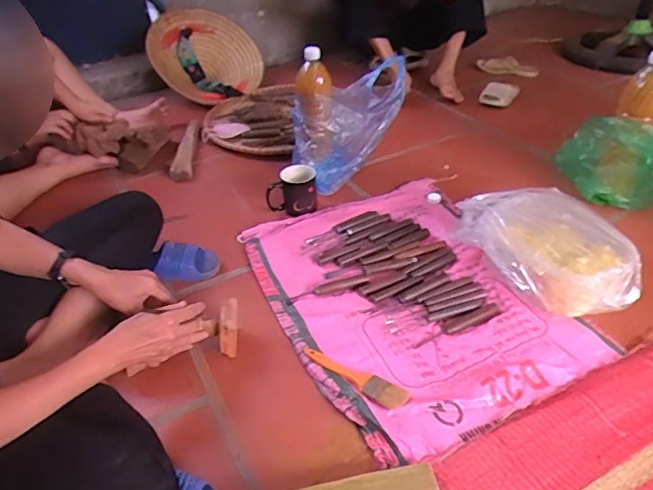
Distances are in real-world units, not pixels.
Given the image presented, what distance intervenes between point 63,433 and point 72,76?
0.774 meters

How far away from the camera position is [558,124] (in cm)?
147.6

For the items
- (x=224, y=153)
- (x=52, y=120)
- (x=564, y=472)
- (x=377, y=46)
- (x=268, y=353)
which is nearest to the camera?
(x=564, y=472)

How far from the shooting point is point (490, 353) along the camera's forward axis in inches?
31.10

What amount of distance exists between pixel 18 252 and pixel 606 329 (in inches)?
37.84

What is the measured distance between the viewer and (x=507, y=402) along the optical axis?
2.364 feet

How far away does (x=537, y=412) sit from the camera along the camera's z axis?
0.706 meters

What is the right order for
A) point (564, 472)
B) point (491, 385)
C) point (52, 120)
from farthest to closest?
point (52, 120) → point (491, 385) → point (564, 472)

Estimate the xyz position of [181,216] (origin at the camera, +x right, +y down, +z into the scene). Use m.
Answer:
(-0.327, -0.065, 1.110)

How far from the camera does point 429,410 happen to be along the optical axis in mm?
721

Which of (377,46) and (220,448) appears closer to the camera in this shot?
(220,448)

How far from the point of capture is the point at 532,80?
1.628m

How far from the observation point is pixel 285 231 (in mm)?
1060

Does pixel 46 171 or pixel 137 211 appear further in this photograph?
pixel 46 171

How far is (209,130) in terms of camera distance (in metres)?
1.304

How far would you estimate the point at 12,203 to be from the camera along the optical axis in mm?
1173

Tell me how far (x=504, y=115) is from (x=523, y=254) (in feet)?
2.613

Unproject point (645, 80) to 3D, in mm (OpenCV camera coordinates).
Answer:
(609, -313, 939)

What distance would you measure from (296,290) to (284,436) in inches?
11.33

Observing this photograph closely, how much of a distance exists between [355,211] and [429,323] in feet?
1.127

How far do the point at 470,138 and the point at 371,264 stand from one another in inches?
21.06

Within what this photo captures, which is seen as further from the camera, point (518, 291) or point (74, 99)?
point (74, 99)

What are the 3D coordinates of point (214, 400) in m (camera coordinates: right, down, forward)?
(-0.170, 0.236, 0.748)
